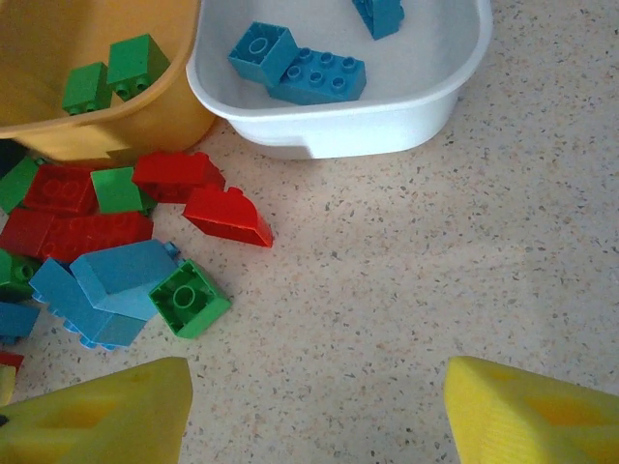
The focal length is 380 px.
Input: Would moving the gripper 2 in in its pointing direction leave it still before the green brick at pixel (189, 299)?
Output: yes
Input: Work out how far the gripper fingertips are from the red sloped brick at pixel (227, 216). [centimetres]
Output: 13.7 cm
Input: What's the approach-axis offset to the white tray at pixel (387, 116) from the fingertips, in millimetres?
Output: 129 mm
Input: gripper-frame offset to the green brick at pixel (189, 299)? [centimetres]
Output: 7.3 cm to the left; 5.8 cm down; 11.3 cm forward
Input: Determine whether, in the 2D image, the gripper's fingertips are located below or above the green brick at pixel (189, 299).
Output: below
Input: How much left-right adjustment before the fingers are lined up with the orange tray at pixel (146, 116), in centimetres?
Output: 9.8 cm to the left
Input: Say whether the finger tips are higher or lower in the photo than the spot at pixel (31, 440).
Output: higher
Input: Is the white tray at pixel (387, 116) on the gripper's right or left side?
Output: right
